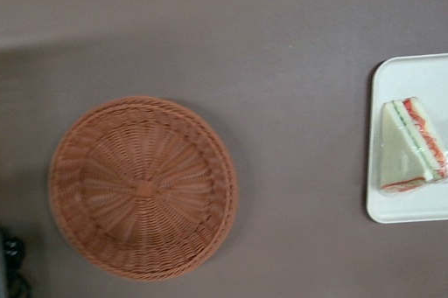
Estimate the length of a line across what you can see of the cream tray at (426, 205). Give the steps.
True size: about 26.8 cm
Edges: (418, 55), (418, 221)
Size in the image = 221 - 55 = 166 px
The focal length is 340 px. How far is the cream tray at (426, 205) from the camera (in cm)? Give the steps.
Distance = focal length * true size / size in the image = 340 * 26.8 / 166 = 54.9 cm
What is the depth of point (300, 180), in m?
0.57
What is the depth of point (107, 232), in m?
0.58
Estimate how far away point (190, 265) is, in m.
0.55
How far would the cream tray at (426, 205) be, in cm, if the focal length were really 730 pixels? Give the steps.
Distance = focal length * true size / size in the image = 730 * 26.8 / 166 = 117.9 cm
